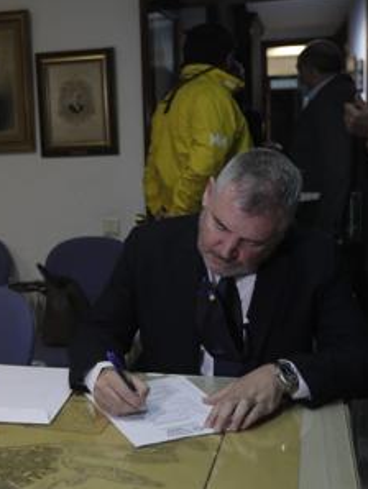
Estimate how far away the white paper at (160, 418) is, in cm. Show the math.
Edges: (108, 418), (205, 401)
Real size ≈ 20.0 cm
Size in pixels = √((205 − 108)² + (418 − 401)²) = 98 px
Focal length ≈ 700 px
Distance = focal length × real size ÷ size in pixels = 700 × 20.0 ÷ 98 = 142.9 cm
